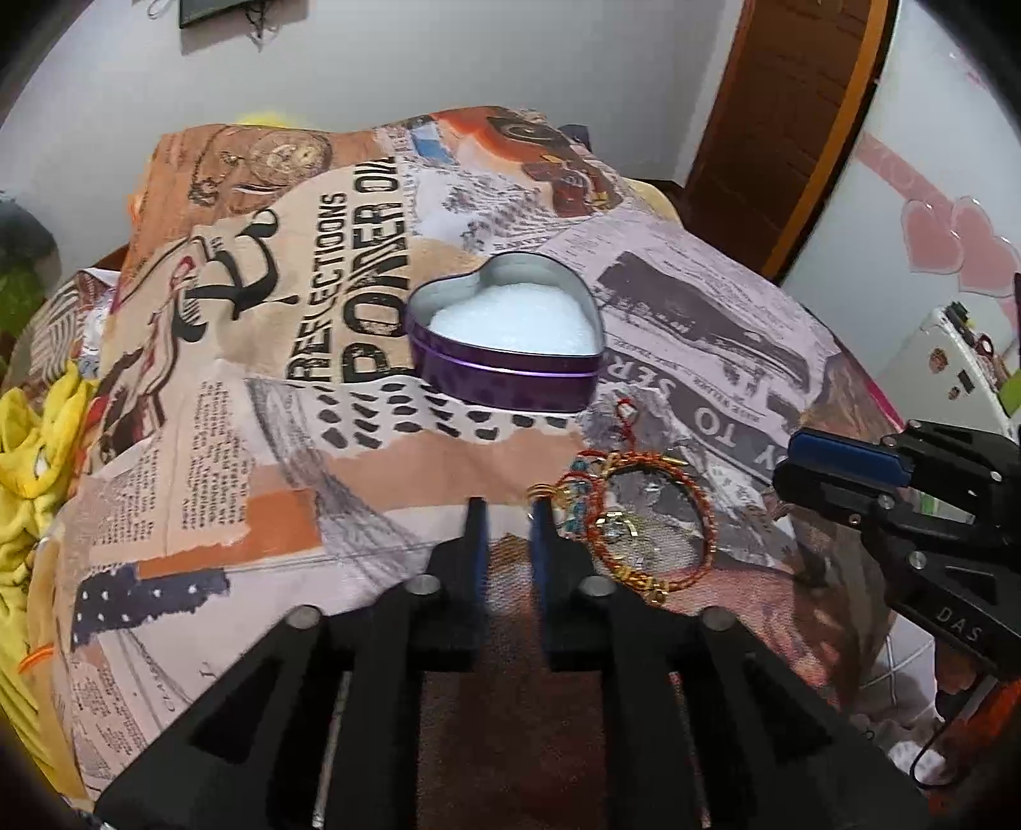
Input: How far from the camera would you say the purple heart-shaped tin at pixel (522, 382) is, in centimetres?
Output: 17.5 centimetres.
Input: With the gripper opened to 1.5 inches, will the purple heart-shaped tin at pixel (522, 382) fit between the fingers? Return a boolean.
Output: False
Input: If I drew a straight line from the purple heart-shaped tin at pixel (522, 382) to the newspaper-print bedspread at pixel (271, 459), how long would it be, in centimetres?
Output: 11.0 centimetres.
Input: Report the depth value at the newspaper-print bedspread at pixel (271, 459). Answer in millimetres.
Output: 121 millimetres.
